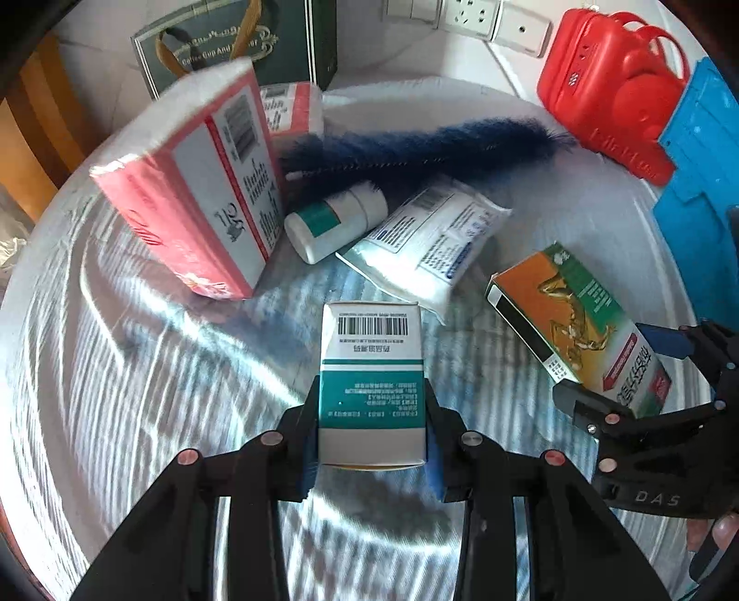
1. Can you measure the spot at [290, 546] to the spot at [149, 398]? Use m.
about 0.125 meters
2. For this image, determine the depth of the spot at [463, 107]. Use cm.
about 28.0 centimeters
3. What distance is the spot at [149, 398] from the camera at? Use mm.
about 137 millimeters
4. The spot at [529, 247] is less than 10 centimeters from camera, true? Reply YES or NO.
NO
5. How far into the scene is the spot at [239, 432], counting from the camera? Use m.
about 0.136 meters
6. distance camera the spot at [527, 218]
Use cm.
about 20.2 centimeters
